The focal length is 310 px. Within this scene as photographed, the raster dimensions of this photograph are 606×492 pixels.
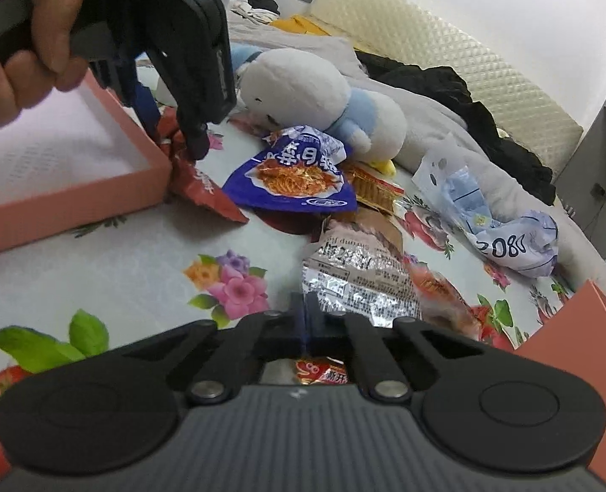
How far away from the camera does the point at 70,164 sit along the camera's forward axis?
0.193m

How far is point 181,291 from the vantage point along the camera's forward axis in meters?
0.175

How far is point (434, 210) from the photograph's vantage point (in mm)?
434

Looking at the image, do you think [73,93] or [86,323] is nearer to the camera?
[86,323]

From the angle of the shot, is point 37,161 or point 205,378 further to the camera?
point 37,161

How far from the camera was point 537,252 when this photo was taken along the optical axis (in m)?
0.376

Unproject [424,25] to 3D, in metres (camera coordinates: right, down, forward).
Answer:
(0.687, -1.217, 1.334)

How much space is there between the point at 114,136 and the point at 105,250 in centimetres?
13.3

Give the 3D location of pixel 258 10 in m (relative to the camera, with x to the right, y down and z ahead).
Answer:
(-0.257, -1.360, 1.432)

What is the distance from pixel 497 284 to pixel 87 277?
17.33 inches

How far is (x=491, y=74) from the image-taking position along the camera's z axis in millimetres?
1332

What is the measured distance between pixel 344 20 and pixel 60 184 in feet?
6.026

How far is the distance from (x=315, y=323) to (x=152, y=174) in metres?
0.147

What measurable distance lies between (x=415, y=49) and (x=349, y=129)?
153.4cm

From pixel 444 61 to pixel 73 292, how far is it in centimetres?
188.2

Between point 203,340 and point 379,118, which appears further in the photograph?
point 379,118

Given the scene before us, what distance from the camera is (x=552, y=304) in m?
0.412

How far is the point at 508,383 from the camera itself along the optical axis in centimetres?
5.3

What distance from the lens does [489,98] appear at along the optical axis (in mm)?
1399

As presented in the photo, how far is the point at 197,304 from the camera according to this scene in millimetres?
174

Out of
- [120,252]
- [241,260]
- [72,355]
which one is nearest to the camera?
[72,355]

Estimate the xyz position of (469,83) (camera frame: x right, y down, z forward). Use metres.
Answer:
(0.943, -0.891, 1.408)

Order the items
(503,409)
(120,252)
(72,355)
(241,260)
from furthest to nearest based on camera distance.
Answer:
(241,260), (120,252), (72,355), (503,409)
